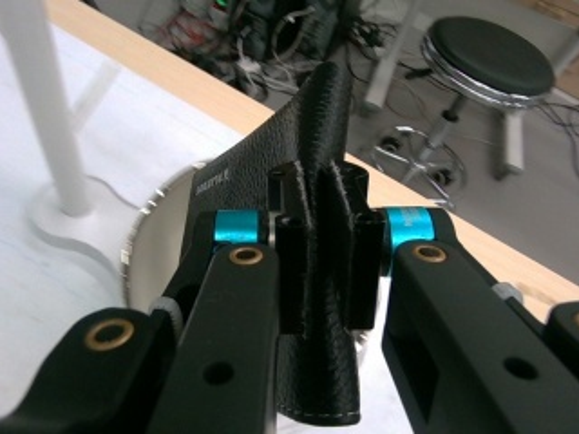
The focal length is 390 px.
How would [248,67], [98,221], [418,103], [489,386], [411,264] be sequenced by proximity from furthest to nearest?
[418,103]
[248,67]
[98,221]
[411,264]
[489,386]

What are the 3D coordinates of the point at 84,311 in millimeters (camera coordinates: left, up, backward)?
(132, -61, -250)

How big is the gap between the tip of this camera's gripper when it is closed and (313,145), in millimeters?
37

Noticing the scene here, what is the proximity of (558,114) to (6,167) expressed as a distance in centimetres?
222.0

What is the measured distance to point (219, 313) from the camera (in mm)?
61

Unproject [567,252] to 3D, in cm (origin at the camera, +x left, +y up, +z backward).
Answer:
(-93.3, -11.8, -133.0)

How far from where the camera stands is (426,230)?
0.291 ft

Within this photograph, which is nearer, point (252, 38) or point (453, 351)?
point (453, 351)

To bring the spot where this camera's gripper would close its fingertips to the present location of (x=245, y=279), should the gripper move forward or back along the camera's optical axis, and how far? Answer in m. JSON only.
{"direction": "back", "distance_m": 0.043}

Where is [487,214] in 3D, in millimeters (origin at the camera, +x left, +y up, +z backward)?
(-672, 9, -1344)

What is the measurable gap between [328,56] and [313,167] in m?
1.702

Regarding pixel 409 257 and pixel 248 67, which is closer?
pixel 409 257

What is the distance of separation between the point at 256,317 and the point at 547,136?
6.757 feet

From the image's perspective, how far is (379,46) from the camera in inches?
70.57

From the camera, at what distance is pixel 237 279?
0.229ft

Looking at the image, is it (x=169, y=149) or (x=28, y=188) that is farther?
(x=169, y=149)

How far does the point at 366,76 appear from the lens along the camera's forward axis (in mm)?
1666

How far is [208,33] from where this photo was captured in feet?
5.078

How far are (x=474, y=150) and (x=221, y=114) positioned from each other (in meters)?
1.390

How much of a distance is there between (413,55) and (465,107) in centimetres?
38.5

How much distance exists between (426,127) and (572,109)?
3.090 feet

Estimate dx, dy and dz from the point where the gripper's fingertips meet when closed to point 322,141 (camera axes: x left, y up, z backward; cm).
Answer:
(-0.5, 3.2, -2.1)

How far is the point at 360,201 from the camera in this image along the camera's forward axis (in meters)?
0.098

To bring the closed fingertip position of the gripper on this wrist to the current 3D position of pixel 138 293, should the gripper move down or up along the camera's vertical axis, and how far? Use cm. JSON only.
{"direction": "down", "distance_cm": 3.2}

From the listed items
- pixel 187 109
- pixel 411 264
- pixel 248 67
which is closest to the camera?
pixel 411 264

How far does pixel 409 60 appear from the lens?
1853 mm

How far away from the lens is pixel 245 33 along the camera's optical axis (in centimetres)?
154.2
